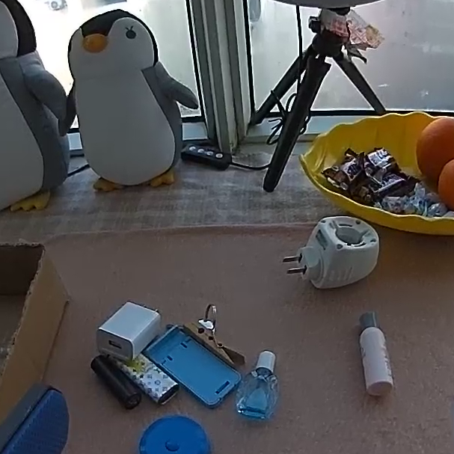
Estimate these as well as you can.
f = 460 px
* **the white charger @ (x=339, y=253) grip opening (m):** 0.076
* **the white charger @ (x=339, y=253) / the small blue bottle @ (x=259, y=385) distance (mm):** 126
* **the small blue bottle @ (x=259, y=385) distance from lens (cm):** 33.1
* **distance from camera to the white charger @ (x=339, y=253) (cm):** 37.8
